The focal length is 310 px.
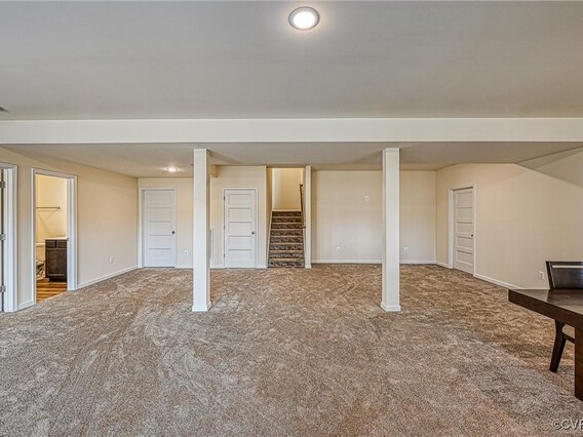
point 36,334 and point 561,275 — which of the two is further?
point 36,334

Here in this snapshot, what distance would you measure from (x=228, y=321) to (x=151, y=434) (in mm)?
1900

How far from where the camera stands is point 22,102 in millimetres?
3063

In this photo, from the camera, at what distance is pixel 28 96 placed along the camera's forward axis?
293cm

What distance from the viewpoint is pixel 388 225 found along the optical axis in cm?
407

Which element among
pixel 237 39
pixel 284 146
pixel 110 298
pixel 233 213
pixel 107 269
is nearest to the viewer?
pixel 237 39

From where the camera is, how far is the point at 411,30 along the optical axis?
1.92m

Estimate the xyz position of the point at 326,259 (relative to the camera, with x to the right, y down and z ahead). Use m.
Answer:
(0.92, 1.07, 8.07)

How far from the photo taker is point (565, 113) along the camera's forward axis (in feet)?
11.5

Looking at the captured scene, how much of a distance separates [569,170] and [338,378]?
4.30 m

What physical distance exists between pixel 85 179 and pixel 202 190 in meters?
2.92

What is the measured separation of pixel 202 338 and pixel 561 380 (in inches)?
122

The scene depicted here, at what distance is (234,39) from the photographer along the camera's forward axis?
78.5 inches

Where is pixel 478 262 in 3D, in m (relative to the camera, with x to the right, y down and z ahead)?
(3.77, 0.88, 6.21)

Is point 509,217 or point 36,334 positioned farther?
point 509,217

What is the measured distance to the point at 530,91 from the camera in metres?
2.89

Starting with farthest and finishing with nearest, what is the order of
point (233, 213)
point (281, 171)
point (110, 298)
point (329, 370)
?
point (281, 171), point (233, 213), point (110, 298), point (329, 370)

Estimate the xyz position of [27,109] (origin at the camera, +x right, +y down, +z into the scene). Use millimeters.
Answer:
(-2870, -1186, 3268)

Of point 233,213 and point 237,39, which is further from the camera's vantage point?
point 233,213

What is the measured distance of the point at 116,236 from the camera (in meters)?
6.47

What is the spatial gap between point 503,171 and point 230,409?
5827 millimetres

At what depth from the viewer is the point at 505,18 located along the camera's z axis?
1.82m

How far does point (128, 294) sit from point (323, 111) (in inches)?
161
